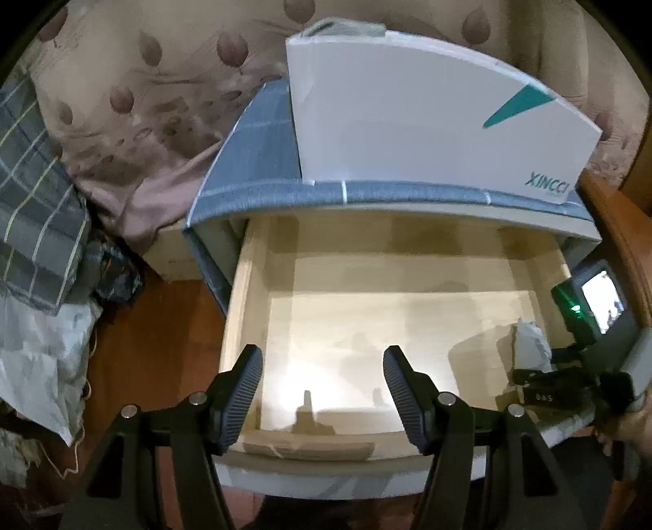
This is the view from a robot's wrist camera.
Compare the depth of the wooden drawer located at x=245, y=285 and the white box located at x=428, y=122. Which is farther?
The wooden drawer

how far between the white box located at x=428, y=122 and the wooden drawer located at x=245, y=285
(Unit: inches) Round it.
8 inches

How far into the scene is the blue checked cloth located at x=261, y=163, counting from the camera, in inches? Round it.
8 inches

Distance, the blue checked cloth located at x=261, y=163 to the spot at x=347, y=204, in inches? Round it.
4 inches

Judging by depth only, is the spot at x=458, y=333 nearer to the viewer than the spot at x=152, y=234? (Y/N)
Y

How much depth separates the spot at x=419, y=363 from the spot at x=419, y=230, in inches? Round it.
4 inches

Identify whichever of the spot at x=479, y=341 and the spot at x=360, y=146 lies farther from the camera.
The spot at x=479, y=341

